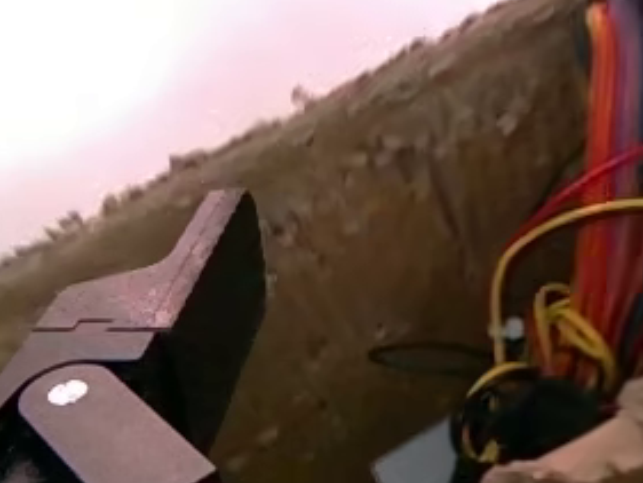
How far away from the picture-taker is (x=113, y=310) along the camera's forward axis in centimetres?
12.4

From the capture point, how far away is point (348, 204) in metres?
0.271

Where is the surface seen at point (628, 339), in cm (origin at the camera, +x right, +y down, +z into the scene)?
(8.1, 2.6, 25.8)

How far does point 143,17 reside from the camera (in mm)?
756

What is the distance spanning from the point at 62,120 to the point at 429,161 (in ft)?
1.611

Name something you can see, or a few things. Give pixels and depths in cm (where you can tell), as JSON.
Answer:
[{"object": "wires", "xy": [639, 214]}, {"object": "power supply", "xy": [419, 472], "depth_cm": 32.6}]

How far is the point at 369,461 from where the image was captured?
341 mm

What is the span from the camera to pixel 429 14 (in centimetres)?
66.4

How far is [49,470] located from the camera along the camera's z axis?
10.4 centimetres

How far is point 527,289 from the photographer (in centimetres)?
27.1

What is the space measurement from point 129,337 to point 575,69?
0.610 ft

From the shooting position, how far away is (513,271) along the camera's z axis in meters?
0.259

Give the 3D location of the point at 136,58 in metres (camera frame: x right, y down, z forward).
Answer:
(-0.126, -0.130, 0.730)
